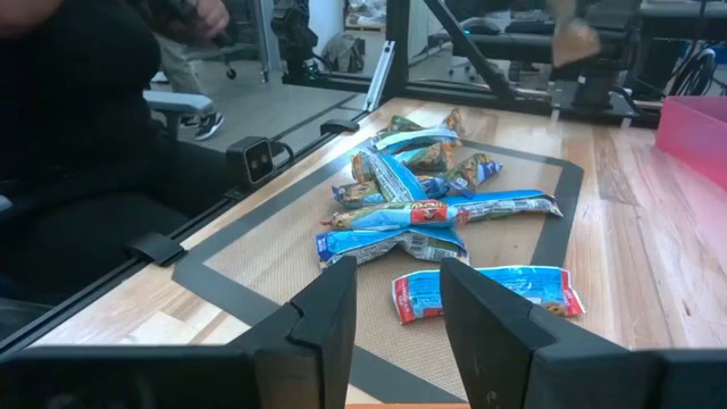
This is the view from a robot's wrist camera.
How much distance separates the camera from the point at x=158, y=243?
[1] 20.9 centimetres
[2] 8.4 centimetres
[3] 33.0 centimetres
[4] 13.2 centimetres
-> [3] 33.0 centimetres
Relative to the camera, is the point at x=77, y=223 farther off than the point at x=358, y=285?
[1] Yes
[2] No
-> [1] Yes
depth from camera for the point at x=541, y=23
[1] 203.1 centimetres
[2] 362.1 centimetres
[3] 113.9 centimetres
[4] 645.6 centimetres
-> [3] 113.9 centimetres
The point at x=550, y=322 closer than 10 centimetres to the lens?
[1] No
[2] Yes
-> [2] Yes
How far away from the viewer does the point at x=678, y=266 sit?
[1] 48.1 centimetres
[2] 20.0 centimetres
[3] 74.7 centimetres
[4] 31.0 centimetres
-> [4] 31.0 centimetres
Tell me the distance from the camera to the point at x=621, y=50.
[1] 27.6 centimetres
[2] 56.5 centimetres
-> [2] 56.5 centimetres
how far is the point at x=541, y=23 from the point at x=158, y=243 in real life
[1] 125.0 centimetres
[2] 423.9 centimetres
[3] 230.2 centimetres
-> [1] 125.0 centimetres
